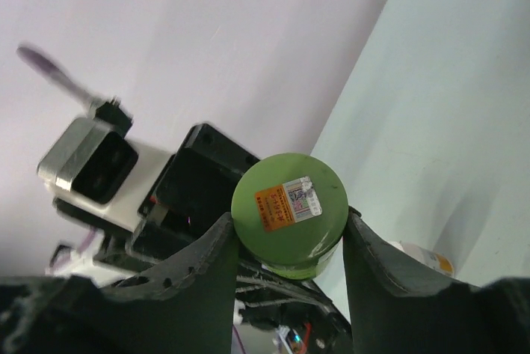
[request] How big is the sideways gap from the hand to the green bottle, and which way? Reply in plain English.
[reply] Around 2 millimeters left.
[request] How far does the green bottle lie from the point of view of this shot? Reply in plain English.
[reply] Maybe 130 millimeters.
